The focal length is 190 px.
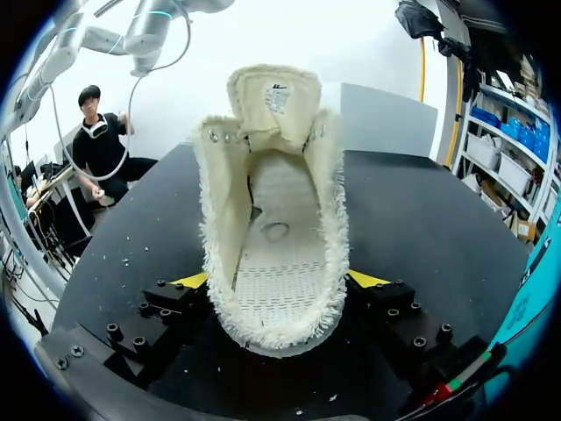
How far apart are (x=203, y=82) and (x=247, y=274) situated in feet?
5.26

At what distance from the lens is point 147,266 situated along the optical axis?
12.4 cm

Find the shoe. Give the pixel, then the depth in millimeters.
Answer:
(276, 228), 148 millimeters

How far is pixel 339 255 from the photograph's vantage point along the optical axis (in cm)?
7.9

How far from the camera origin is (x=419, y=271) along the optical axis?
11.6 centimetres

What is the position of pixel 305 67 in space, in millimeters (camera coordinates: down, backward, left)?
(-1122, -1161, -191)

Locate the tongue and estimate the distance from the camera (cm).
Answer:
[273,97], 15.2 cm

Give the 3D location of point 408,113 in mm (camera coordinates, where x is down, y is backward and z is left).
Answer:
(-212, -302, -283)

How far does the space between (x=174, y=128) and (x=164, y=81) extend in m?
0.47

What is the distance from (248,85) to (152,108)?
172.7cm

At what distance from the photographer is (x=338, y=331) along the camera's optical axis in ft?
0.29

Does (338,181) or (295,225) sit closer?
(338,181)

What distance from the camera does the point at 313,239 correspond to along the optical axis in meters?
0.14

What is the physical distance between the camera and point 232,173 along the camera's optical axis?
0.442 feet

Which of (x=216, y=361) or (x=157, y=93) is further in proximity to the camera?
(x=157, y=93)

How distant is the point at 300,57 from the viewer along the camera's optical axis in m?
1.11

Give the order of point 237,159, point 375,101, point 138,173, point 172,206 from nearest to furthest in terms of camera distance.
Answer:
1. point 237,159
2. point 172,206
3. point 375,101
4. point 138,173

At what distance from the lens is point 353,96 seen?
0.29 m

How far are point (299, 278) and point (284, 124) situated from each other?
0.13 metres
